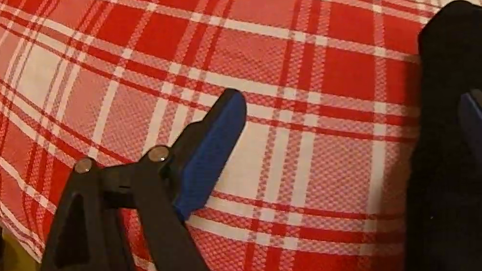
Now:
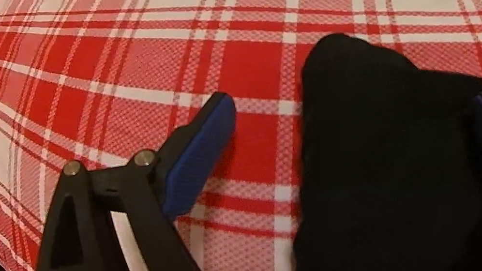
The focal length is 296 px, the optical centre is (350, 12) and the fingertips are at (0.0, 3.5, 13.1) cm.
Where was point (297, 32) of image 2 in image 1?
[382, 6]
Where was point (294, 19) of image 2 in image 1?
out of view
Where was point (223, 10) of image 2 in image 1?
out of view
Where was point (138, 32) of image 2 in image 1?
out of view
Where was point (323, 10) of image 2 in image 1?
out of view
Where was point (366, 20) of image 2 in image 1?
[425, 8]
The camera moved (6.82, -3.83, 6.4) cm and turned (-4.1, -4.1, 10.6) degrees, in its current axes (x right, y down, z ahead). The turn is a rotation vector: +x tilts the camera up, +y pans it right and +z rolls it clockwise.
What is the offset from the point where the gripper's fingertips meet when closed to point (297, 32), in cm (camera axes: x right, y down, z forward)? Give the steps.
Match in image 1: (382, 6)
Lens distortion: small
Corrected for the turn = (382, 6) rotated by (4.1, 4.1, -10.6) degrees = (400, -23)
Parallax in x = 400 - 297 = 103 px
Pixels from centre = 400 - 350 = 50 px
Depth = (focal length * move right - pixels from centre * move ahead) / parallax = (296 * 6.82 - 50 * 6.4) / 103 = (2018.72 - 320) / 103 = 1698.72 / 103 = 16.5 cm
Right of the camera = (x - centre x) * depth / focal length = (297 - 350) * 16.5 / 296 = -3.0 cm
Down from the camera = (y - centre y) * depth / focal length = (32 - 12) * 16.5 / 296 = 1.1 cm
Offset = (right, down, depth) - fingertips = (-3.0, 1.1, 16.5) - (0.0, 3.5, 13.1) = (-3.0, -2.4, 3.4) cm
Would closing now pinch that exact spot? no
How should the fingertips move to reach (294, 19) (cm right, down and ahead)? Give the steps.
Match in image 1: out of view, so can't triangulate
Depth ~ 16.9 cm
Right of the camera = (x - centre x) * depth / focal length = (294 - 350) * 16.9 / 296 = -3.2 cm
Down from the camera = (y - centre y) * depth / focal length = (19 - 12) * 16.9 / 296 = 0.4 cm
Offset = (right, down, depth) - fingertips = (-3.2, 0.4, 16.9) - (0.0, 3.5, 13.1) = (-3.2, -3.1, 3.8) cm
Would closing now pinch that exact spot? no
